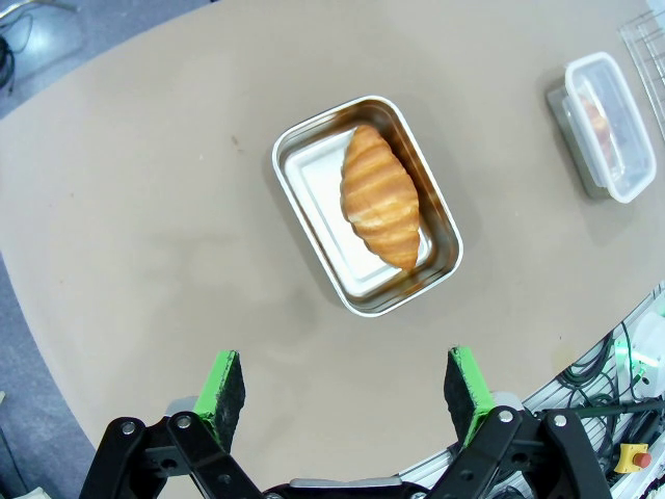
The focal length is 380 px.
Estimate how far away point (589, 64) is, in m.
0.357
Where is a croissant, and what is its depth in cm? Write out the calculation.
Pixel: (379, 197)
Edge pixels: (378, 131), (381, 257)
Span in the image = sqrt((381 - 378)**2 + (257 - 131)**2) = 126 px
Real span ~ 12.2 cm
Depth = focal length * real span / span in the image = 380 * 12.2 / 126 = 36.8 cm
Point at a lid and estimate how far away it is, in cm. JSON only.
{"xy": [604, 108], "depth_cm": 42.0}
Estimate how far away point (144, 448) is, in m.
0.085
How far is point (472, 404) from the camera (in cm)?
10.1
